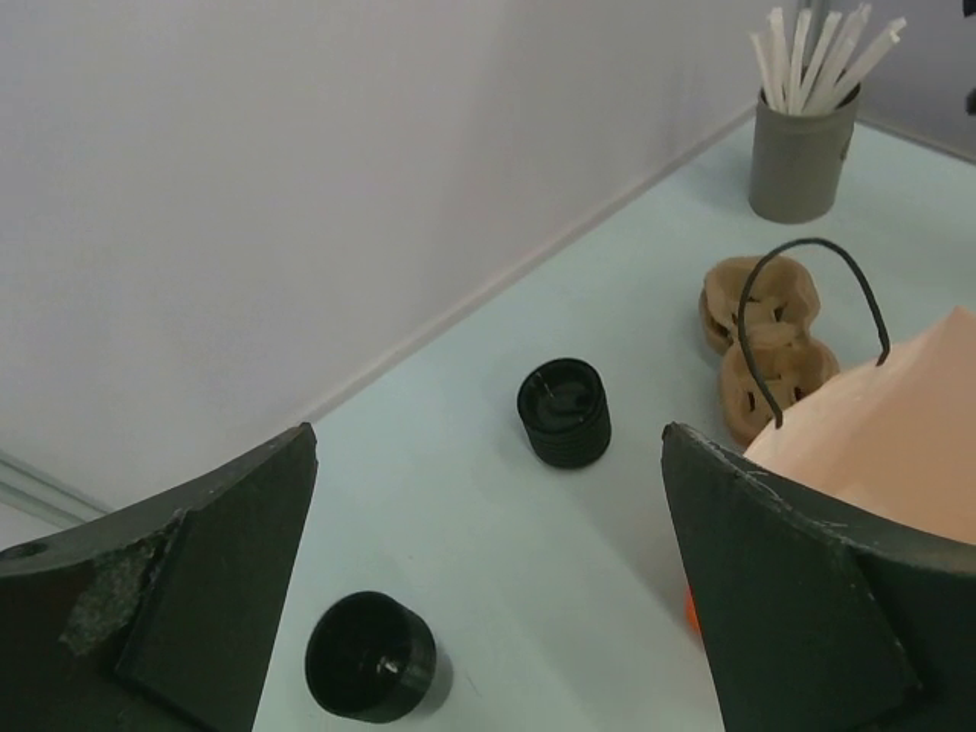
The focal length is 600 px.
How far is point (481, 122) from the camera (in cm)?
68.7
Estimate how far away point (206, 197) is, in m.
0.566
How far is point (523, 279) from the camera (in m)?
0.835
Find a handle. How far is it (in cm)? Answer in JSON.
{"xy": [839, 250], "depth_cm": 69.5}
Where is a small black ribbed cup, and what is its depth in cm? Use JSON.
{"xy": [565, 412], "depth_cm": 61.8}
